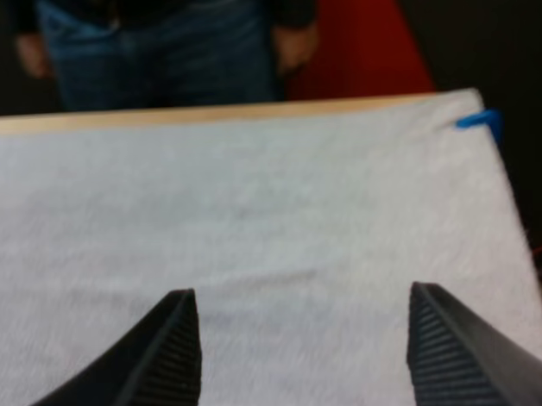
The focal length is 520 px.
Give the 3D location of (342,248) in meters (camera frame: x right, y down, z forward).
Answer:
(0.075, 0.049, 0.555)

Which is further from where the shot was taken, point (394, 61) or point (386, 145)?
point (394, 61)

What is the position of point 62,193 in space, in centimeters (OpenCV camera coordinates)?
(-27.0, -1.2, 68.9)

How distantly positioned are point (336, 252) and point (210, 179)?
204mm

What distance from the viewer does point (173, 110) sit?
805mm

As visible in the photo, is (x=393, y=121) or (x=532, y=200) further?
(x=532, y=200)

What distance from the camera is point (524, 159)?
4.097 feet

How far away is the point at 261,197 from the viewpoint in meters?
0.632

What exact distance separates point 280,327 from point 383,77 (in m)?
0.714

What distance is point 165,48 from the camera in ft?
2.682

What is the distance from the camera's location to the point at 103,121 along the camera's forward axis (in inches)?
31.71

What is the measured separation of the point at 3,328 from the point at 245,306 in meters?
0.248

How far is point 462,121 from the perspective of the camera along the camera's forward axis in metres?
0.681

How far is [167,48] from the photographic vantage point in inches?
32.18

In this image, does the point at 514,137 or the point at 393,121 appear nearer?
the point at 393,121

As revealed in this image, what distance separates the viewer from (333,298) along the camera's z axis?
509 millimetres

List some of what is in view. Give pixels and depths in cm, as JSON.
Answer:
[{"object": "person", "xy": [159, 47], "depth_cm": 81.7}]

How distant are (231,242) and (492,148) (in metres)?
0.337
